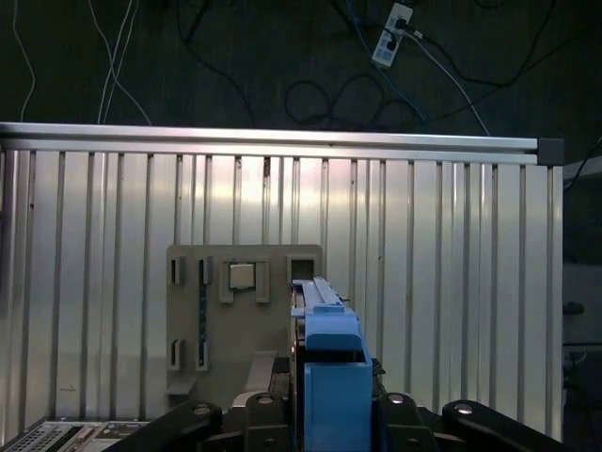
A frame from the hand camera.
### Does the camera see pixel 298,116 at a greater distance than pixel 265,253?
Yes

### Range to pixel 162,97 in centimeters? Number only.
135

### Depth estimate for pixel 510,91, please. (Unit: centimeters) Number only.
138

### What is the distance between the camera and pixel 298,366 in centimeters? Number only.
12

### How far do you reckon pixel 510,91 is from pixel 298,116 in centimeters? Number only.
80

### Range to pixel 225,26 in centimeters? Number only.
136

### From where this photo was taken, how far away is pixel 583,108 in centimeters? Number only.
139

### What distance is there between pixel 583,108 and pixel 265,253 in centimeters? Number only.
151

